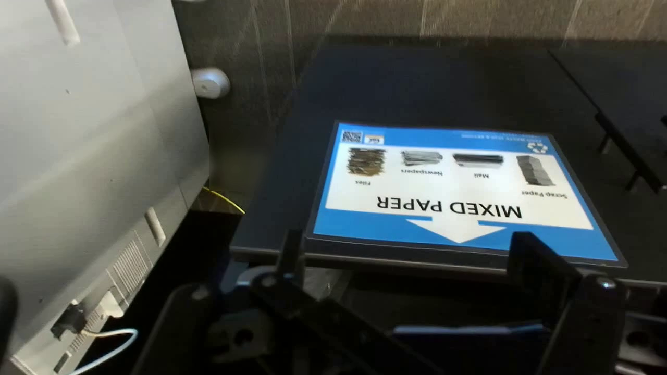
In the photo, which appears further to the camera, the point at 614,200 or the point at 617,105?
the point at 617,105

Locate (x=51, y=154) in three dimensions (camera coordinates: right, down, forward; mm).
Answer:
(-429, -53, 580)

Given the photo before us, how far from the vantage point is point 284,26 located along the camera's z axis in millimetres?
893

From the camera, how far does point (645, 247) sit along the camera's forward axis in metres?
0.352

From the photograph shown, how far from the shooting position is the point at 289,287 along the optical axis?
0.112 metres

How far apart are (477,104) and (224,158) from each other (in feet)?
2.648

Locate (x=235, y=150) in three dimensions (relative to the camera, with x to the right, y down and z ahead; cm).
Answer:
(-29.8, -11.8, 114.1)

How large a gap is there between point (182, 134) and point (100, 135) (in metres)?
0.291

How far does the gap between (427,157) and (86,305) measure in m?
0.637

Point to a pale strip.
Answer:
(463, 329)

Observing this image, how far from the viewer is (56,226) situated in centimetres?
59.9

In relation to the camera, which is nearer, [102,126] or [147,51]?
[102,126]

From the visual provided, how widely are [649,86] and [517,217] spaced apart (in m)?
0.443

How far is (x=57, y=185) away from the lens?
595 millimetres

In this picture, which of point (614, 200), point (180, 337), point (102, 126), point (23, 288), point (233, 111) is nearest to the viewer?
point (180, 337)

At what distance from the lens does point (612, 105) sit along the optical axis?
1.847 feet

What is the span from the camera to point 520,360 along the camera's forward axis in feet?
0.284

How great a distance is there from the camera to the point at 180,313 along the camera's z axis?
98 millimetres
